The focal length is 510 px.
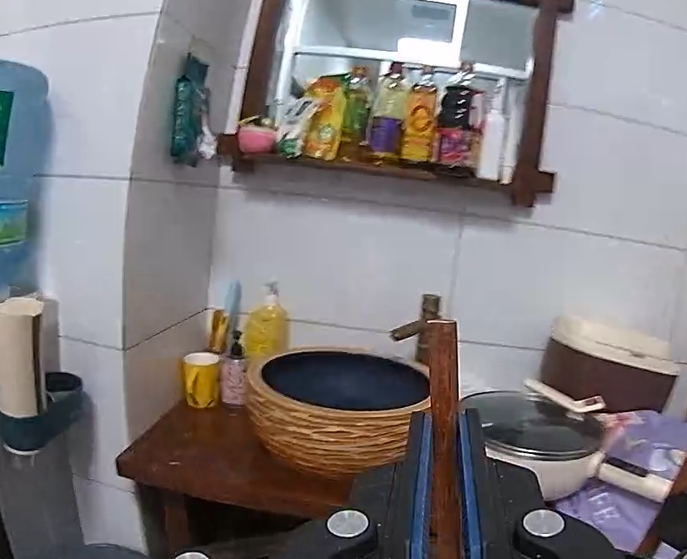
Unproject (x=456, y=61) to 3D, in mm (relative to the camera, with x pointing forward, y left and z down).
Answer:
(1103, -246, -514)

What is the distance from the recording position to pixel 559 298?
1.137m

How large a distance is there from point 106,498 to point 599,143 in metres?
1.361

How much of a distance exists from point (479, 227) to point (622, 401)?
0.506 m

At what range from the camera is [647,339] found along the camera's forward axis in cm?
94.8

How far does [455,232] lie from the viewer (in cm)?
115.3

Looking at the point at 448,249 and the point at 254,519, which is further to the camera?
the point at 448,249

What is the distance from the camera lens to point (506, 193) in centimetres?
108.6

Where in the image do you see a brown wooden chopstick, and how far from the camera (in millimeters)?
(447,483), 108 millimeters

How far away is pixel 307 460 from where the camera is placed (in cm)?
82.8

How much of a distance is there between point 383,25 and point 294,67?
23.4 cm

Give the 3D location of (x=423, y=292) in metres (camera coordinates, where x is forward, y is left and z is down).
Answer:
(1.179, -0.186, 0.030)

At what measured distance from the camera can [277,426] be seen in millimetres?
834

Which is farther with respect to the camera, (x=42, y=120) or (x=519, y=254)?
(x=519, y=254)

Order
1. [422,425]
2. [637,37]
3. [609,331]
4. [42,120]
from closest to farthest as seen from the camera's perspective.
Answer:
1. [422,425]
2. [42,120]
3. [609,331]
4. [637,37]

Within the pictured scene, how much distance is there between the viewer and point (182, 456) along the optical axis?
2.867 feet

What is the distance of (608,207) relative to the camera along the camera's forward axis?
1.093m

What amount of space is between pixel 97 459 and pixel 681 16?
172.1cm
